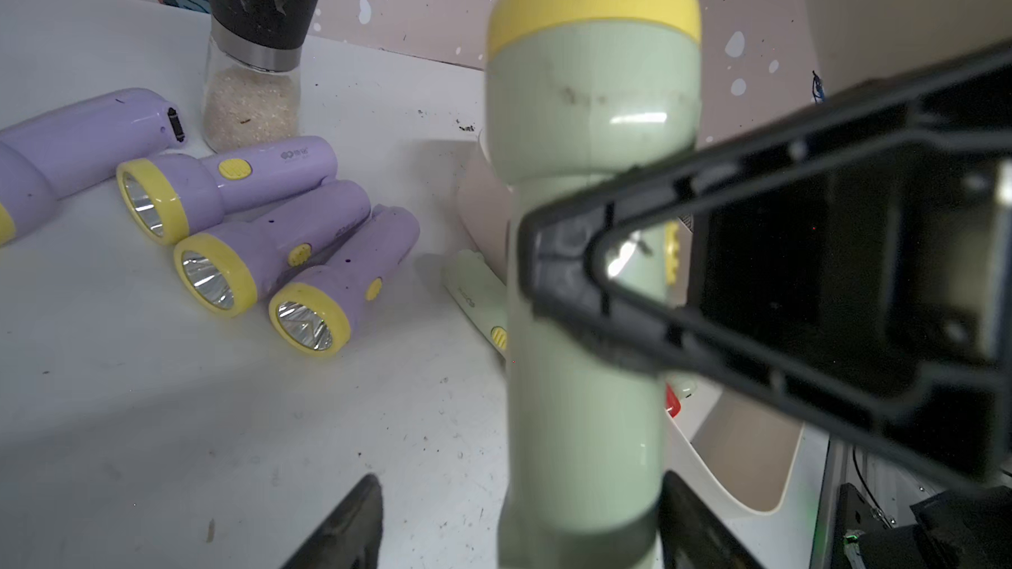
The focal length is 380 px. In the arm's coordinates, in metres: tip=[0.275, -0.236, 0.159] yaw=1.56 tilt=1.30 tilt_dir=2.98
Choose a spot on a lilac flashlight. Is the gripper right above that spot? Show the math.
Lilac flashlight: pixel (316, 310)
Where the gripper would land: (517, 486)
Error right in the picture ≈ -0.069 m
Error up in the picture ≈ 0.101 m
Picture right, in the arm's axes = (cos(yaw), sin(yaw)) = (cos(1.56), sin(1.56)) = (0.011, 1.000)
Picture up, in the arm's axes = (-sin(yaw), cos(yaw)) = (-1.000, 0.011)
Move = error right × picture right + error up × picture up = -0.069 × (0.011, 1.000) + 0.101 × (-1.000, 0.011) = (-0.102, -0.068) m
Target = tip + move = (0.275, -0.236) + (-0.102, -0.068) = (0.173, -0.304) m
Length of the move = √((-0.102)² + (-0.068)²) = 0.123 m
Lined up (within 0.02 m)? 0.123 ≥ 0.02, so no
